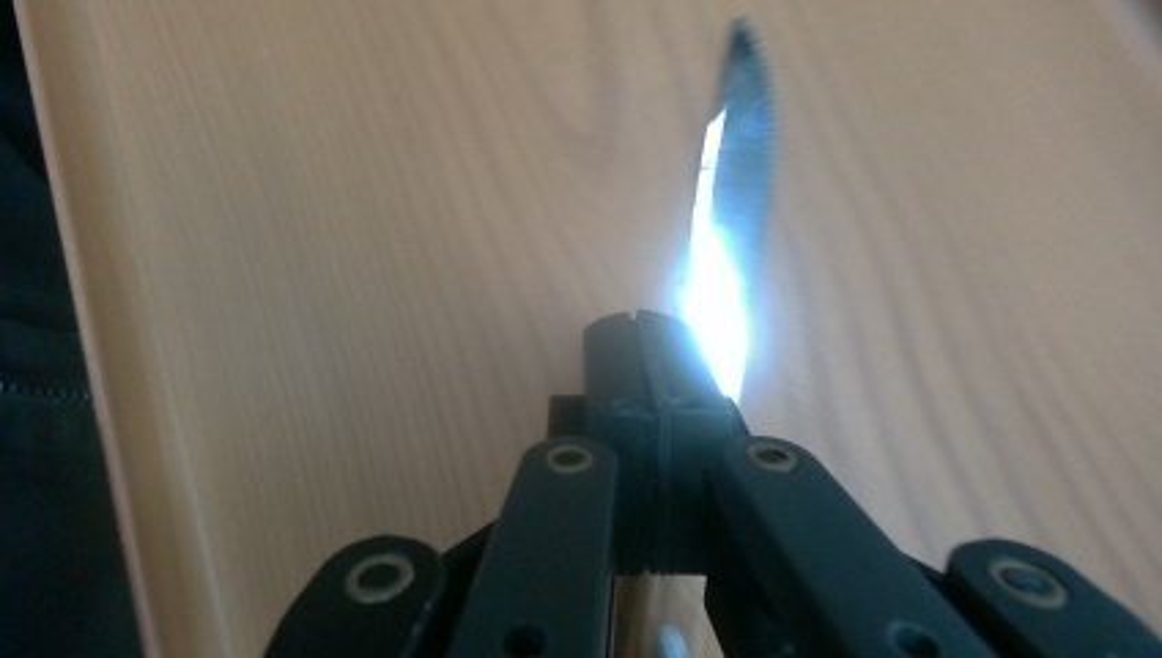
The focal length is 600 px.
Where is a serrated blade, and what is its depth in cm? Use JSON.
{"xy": [727, 234], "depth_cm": 13.9}
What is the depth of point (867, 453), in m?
0.128
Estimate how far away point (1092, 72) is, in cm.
14.3
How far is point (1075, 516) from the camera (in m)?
0.124
